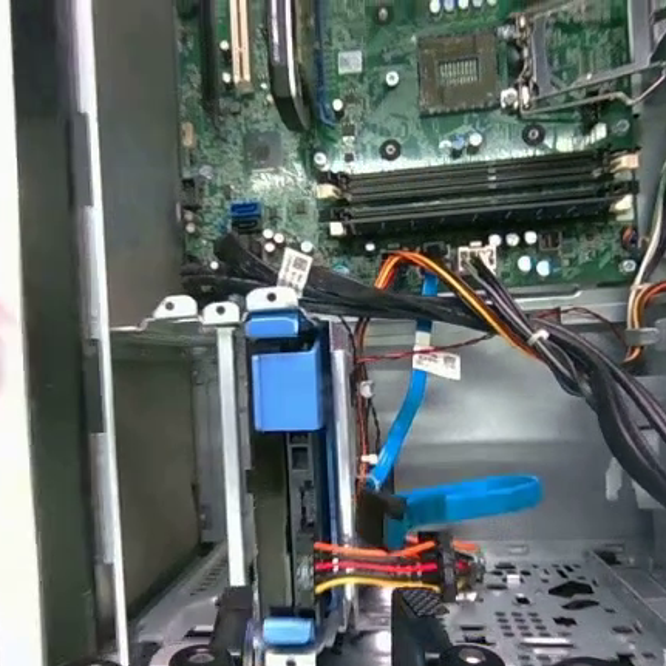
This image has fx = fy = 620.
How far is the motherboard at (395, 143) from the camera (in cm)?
33.7
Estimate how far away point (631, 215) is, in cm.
31.8
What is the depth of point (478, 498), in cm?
17.8
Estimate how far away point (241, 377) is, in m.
0.22
